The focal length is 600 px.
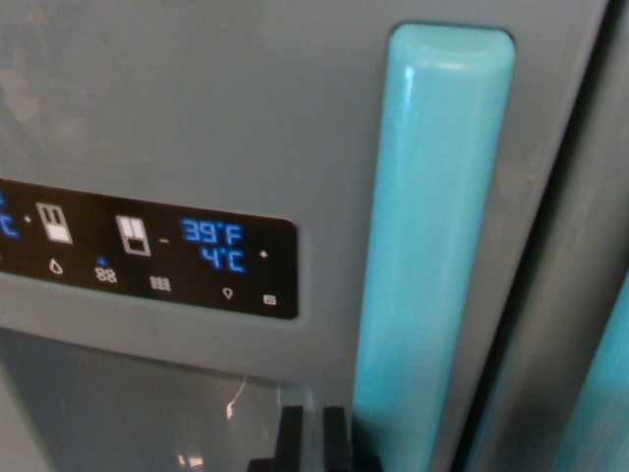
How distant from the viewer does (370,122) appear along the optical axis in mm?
133

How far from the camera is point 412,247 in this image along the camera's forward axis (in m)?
0.122

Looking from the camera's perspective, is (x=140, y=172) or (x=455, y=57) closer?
(x=455, y=57)

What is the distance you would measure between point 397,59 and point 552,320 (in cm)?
7.1

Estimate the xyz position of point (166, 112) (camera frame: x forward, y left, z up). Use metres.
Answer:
(0.145, 0.037, 0.031)

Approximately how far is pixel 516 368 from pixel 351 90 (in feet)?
0.254

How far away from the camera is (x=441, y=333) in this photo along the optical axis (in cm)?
13.1

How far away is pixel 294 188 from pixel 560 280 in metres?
0.064

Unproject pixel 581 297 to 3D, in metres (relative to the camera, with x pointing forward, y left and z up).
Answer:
(0.136, -0.059, -0.012)

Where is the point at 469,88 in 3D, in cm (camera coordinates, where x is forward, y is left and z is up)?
(10.8, -2.7, 2.8)

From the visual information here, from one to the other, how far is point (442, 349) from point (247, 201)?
0.059 m

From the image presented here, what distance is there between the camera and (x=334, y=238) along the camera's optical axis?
15.0 centimetres

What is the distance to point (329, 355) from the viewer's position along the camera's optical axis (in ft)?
0.567

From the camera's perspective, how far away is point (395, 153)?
0.379 ft

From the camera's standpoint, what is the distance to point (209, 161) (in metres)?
0.147

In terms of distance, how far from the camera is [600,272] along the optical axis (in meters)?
0.133

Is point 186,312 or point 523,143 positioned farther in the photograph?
point 186,312

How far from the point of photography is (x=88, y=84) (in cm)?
14.5

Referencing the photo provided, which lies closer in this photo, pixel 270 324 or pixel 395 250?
pixel 395 250

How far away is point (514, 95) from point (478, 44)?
0.017 metres

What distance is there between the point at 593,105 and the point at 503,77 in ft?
0.076
